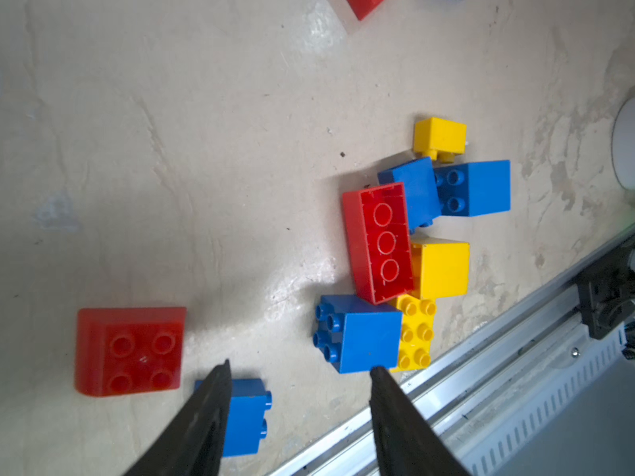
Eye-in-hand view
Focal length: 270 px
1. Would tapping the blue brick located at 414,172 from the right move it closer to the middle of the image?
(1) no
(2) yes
2
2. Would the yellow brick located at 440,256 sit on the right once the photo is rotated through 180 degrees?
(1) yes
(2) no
2
